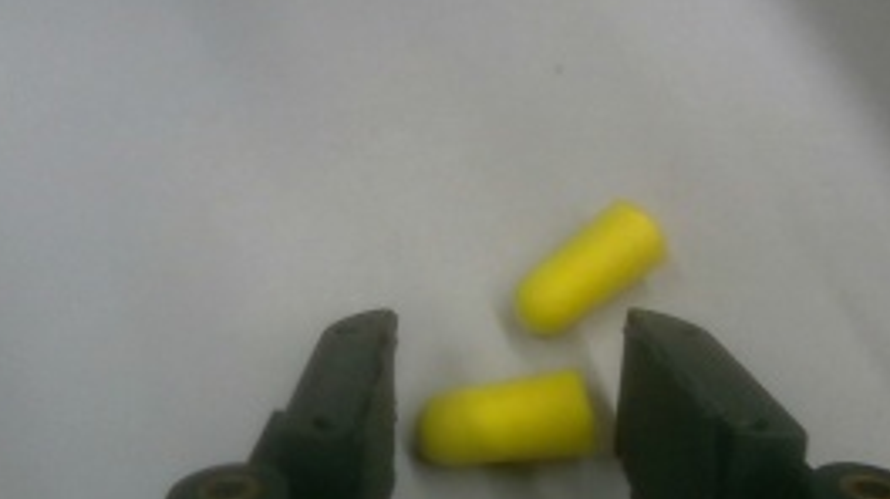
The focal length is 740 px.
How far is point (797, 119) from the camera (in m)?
0.136
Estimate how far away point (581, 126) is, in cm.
13.3
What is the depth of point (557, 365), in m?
0.117
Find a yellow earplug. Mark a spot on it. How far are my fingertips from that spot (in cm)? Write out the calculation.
Where the fingertips would meet: at (501, 359), depth ≈ 11.2 cm
Yellow earplug: at (611, 254), depth ≈ 11.1 cm
Ahead = object depth − fingertip depth = 11.1 − 11.2 = -0.1 cm
Right of the fingertips ≈ 1.7 cm
Down from the fingertips ≈ -1.6 cm
Straight-line distance = √(ahead² + right² + down²) = √((-0.1)² + 1.7² + (-1.6)²) = 2.3 cm
